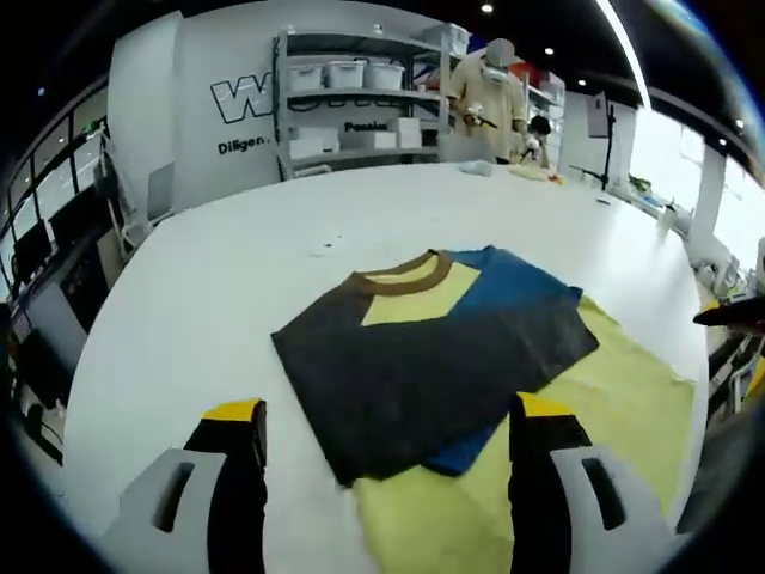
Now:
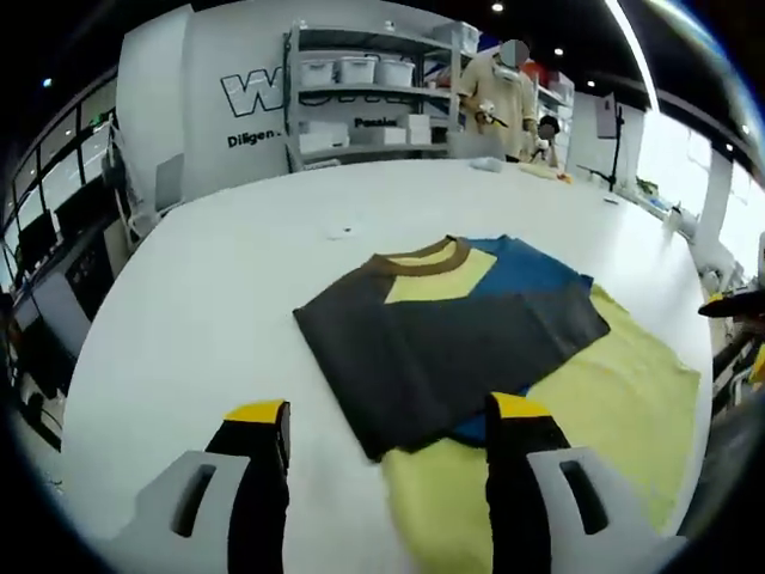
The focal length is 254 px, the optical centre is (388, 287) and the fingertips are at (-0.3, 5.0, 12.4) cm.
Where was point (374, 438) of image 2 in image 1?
[345, 464]
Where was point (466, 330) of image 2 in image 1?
[444, 353]
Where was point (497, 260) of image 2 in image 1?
[481, 274]
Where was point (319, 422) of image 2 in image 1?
[295, 447]
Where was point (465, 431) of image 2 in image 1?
[439, 458]
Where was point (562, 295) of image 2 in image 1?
[548, 310]
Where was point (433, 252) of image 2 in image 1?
[413, 268]
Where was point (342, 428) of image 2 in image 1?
[316, 454]
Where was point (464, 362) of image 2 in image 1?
[440, 387]
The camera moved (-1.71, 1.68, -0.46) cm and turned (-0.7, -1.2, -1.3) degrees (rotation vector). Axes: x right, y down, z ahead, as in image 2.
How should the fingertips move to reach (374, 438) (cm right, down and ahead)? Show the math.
Same point in image 1: (345, 464)
Lens distortion: too large to triangulate
Depth ≈ 13.2 cm
Right of the camera ≈ -0.8 cm
Down from the camera ≈ 9.0 cm
Offset = (right, down, depth) - fingertips = (-0.8, 9.0, 13.2) - (-0.3, 5.0, 12.4) = (-0.5, 4.0, 0.8) cm
Between the fingers? no
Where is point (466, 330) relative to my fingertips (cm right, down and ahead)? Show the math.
Same point in image 1: (444, 353)
Lens distortion: small
Corrected for the turn = (444, 353) rotated by (0.7, 1.2, 1.3) degrees = (448, 351)
Disparity in y = 351 - 330 = 21 px
Pixels from centre = 351 - 287 = 64 px
Depth = (focal length × move down - pixels from centre × move ahead) / disparity = (254 × 1.68 - 64 × (-0.46)) / 21 = (426.72 - (-29.44)) / 21 = 456.16 / 21 = 21.7 cm
Right of the camera ≈ 7.0 cm
Down from the camera ≈ 3.9 cm
Offset = (right, down, depth) - fingertips = (7.0, 3.9, 21.7) - (-0.3, 5.0, 12.4) = (7.3, -1.1, 9.3) cm
Between the fingers? no
